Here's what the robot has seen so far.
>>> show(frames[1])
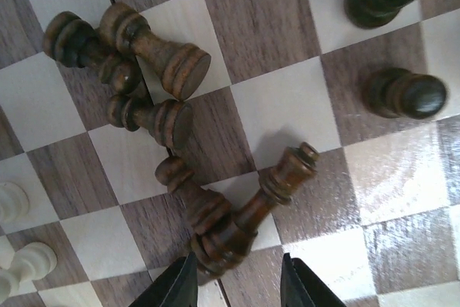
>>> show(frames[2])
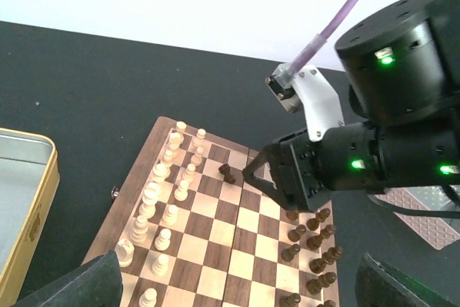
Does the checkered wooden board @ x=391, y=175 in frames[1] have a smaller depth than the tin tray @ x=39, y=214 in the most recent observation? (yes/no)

Yes.

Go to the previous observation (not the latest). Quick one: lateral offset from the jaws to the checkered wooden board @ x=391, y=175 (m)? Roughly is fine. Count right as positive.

0.05

